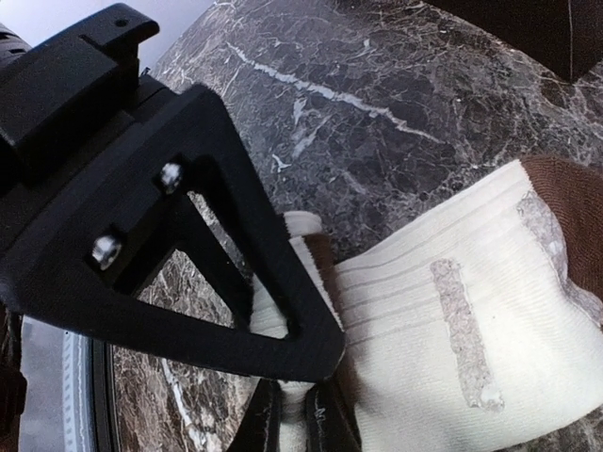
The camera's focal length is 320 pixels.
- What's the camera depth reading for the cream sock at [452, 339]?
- Approximately 0.08 m
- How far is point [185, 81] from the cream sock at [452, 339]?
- Approximately 0.36 m
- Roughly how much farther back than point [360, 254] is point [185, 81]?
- Approximately 0.22 m
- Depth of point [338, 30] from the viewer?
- Approximately 0.18 m
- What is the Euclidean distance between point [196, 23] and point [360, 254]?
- Approximately 0.53 m
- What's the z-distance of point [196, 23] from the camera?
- Approximately 0.46 m
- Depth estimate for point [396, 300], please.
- Approximately 0.10 m
